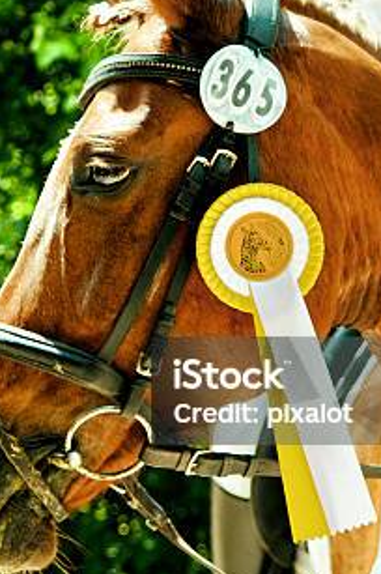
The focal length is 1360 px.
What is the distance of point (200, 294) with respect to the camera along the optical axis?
2.11m

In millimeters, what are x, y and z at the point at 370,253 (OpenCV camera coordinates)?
(292, -54, 2199)

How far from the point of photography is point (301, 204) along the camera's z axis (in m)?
2.08

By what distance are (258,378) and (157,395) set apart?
0.18 m

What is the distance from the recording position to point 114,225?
204 centimetres

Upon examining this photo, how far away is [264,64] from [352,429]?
0.89 meters

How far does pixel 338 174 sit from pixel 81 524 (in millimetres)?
5657

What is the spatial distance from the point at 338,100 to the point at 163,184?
337 mm

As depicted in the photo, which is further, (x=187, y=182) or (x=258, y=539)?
(x=258, y=539)

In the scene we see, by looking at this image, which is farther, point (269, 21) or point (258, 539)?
point (258, 539)

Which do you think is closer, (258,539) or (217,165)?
(217,165)

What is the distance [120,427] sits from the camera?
2.13 m

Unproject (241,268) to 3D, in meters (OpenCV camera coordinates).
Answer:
(0.08, -0.03, 2.09)

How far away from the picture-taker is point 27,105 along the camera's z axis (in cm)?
724

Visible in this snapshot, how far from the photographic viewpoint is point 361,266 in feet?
7.22

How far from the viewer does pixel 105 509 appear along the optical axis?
24.6 feet

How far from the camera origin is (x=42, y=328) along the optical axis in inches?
81.9

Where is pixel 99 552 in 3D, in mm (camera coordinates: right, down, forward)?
(-488, 1432, 7501)

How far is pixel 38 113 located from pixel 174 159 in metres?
5.30

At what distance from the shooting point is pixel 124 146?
2035mm

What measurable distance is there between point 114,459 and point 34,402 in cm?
16
